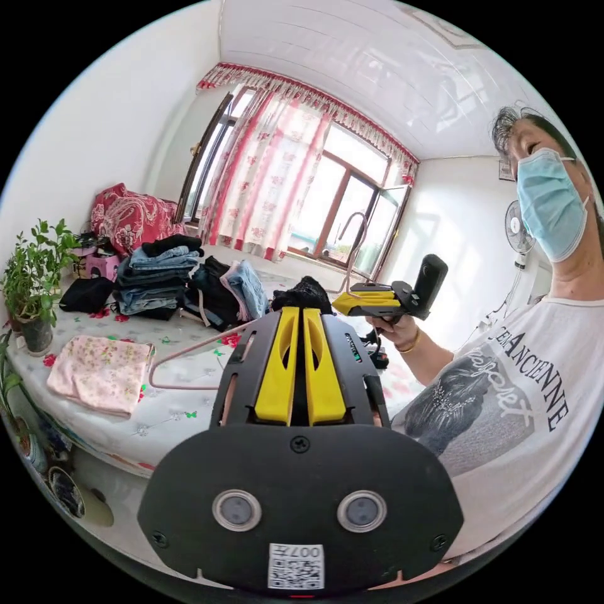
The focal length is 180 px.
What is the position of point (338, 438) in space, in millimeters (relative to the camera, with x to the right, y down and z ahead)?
(11, 42, 48)

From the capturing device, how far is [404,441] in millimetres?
44

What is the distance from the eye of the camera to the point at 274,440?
1.85 inches

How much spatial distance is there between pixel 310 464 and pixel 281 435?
0.044ft

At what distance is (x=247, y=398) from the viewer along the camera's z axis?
65 mm

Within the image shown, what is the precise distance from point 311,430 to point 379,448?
24 millimetres

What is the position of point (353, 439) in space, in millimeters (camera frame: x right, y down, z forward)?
(16, 43, 47)

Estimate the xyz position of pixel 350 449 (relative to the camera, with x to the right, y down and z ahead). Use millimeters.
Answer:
(15, 44, 44)

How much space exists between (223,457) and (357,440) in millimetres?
43

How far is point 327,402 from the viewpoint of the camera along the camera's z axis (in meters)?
0.07

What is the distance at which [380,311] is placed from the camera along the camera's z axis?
0.24m

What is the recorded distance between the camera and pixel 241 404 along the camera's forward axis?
0.06 m

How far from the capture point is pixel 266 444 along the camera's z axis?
4.6cm

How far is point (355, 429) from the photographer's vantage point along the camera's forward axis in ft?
0.16

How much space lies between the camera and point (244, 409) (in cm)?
6.1

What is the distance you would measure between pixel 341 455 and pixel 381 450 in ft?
0.04
